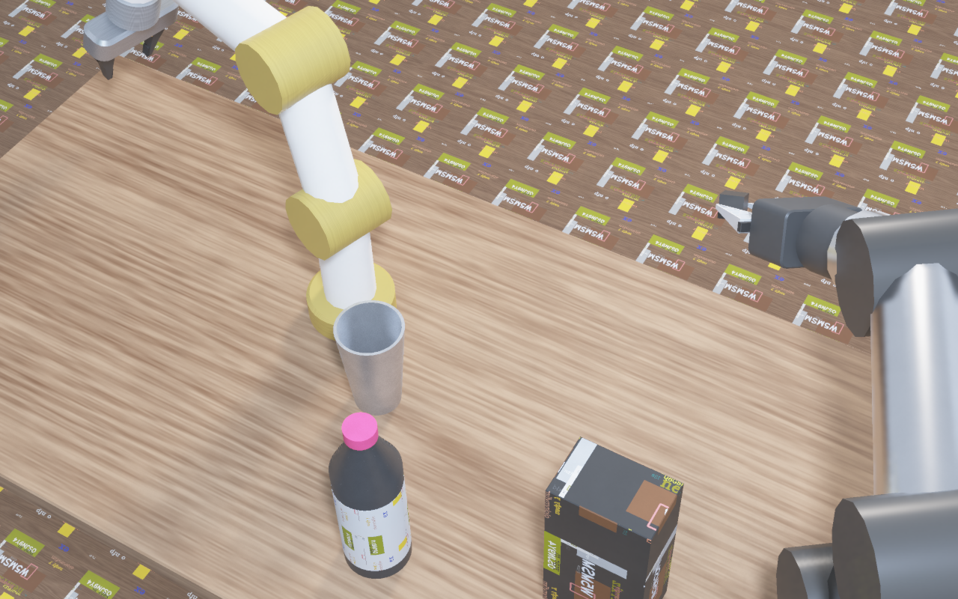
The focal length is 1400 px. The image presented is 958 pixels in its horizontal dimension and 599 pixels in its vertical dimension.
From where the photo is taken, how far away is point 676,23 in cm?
330.9

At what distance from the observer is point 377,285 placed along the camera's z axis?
4.906 feet

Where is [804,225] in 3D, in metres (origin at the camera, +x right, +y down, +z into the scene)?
(0.291, -0.066, 1.249)

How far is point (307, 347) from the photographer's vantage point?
148.7 cm

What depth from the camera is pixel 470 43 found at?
327.9 cm

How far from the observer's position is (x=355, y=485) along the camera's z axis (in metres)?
1.195

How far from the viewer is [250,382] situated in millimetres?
1459

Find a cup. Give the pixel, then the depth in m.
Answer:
[376,368], 1.356 m

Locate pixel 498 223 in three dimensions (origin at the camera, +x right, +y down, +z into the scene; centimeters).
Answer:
(2.2, -8.7, 159.9)

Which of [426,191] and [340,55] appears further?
[426,191]

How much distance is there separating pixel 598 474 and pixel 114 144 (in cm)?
83.6

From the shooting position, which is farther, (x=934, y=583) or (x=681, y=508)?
(x=681, y=508)

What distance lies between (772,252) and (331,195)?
1.389 feet

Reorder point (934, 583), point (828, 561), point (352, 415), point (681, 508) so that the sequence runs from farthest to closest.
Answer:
point (681, 508) > point (352, 415) > point (828, 561) > point (934, 583)

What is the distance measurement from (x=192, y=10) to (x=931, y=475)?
2.717 ft

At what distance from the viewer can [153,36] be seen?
64.62 inches

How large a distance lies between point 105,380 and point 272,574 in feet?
0.999

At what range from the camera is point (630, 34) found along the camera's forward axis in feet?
10.782
